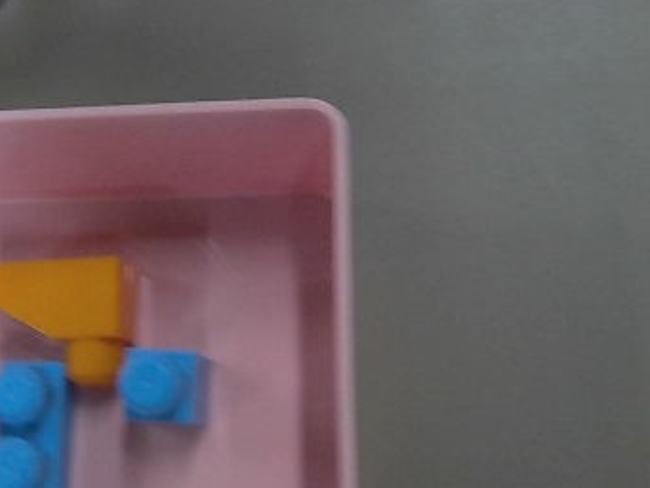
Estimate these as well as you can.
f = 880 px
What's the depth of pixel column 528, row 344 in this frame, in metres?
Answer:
0.394 metres
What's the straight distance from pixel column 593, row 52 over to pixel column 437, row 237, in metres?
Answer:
0.118 metres
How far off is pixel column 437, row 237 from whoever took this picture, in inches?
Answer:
16.1 inches
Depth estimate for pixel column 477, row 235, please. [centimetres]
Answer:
40.9 centimetres
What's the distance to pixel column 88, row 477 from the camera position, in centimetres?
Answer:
39.7 centimetres
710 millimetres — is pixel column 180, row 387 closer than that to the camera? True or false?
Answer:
True
